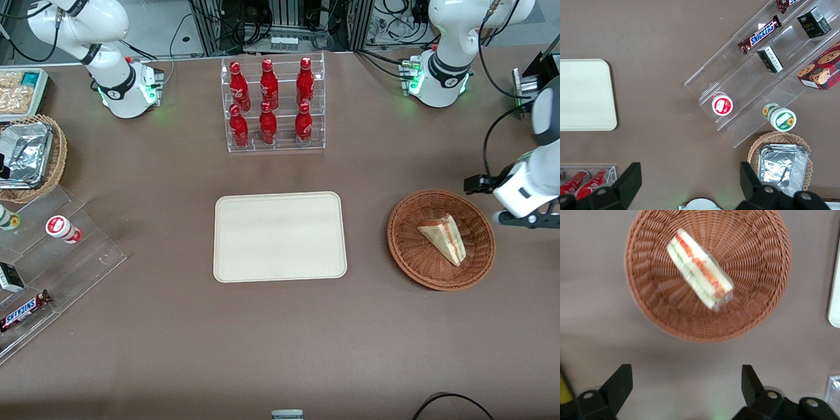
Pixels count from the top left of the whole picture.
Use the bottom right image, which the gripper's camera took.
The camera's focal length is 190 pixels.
Along the approach vector, what's the offset from the TCP to the sandwich seen at (x=699, y=276)? (in cm) Digits only.
13.5
How long is a straight line from the fingertips to the basket seen at (x=643, y=300)? (in cm) Digits only.
22.6
Before grasping the sandwich seen at (x=699, y=276), what lateral and vertical alignment move is needed? (in cm) Digits only. Positive means left and down.
(-0.9, -7.8)
